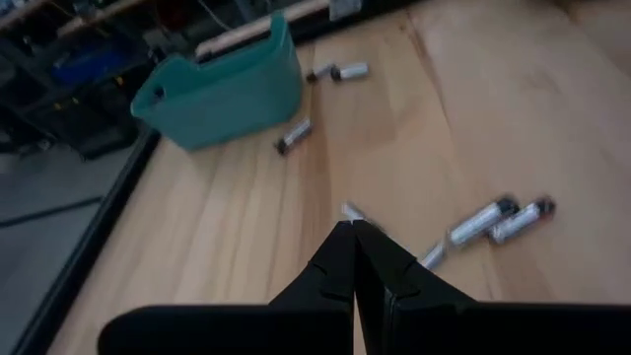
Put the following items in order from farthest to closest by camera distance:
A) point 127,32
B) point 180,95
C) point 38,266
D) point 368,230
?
1. point 127,32
2. point 38,266
3. point 180,95
4. point 368,230

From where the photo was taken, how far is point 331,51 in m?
0.456

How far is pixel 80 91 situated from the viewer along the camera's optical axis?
2.157 m

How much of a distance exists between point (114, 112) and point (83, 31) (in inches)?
34.18

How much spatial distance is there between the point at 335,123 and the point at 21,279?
239.3 cm

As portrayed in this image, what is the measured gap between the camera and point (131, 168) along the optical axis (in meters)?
0.427

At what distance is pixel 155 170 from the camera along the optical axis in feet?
1.400

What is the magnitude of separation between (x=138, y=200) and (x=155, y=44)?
3.391 meters

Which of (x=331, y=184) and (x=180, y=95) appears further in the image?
(x=180, y=95)

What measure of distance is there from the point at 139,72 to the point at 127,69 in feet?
0.225

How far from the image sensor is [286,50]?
34.8 centimetres

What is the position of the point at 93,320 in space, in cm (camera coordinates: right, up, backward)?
(-20.8, -13.0, -29.2)

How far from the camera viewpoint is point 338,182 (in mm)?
289

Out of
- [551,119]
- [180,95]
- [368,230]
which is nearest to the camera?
[368,230]

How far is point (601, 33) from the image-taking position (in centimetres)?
28.7

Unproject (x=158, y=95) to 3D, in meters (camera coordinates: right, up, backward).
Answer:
(-0.216, 0.116, -0.431)

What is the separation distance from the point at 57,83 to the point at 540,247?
3.458m

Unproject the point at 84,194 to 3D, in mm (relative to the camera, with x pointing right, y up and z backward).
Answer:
(-1646, -102, -2229)

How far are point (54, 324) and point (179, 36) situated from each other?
3.589 m

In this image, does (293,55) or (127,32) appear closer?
(293,55)

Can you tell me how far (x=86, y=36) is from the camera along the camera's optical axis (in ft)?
8.831

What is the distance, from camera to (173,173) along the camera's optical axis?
40.6 cm
